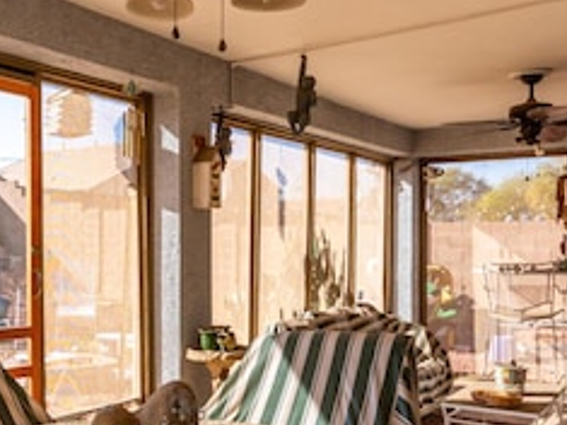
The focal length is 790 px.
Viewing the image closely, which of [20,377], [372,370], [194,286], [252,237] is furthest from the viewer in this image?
[252,237]

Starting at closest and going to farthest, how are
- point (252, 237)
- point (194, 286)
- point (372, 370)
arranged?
point (372, 370)
point (194, 286)
point (252, 237)

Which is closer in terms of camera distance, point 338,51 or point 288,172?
point 338,51

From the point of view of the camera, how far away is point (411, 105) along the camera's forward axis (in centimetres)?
714

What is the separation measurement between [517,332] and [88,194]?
514 centimetres

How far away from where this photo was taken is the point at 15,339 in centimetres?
368

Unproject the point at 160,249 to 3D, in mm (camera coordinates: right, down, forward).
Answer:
(-744, 225, 4658)

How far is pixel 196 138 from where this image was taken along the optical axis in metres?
4.80

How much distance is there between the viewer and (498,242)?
8.33m

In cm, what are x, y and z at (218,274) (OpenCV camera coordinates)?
(-45, 42, 530)

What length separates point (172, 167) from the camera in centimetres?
466

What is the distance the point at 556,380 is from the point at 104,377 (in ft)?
16.1

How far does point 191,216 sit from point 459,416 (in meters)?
1.83

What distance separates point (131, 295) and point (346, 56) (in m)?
2.13

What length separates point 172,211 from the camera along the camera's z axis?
182 inches

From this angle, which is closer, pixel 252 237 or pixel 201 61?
pixel 201 61

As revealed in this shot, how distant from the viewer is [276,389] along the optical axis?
114 inches

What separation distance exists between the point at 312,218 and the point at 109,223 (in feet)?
8.88

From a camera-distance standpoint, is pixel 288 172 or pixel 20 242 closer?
pixel 20 242

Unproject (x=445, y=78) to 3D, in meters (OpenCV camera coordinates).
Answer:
(1.12, -0.96, 6.12)

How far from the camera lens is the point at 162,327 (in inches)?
181

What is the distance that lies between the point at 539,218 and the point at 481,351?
55.9 inches

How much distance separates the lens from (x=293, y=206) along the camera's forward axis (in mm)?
6546
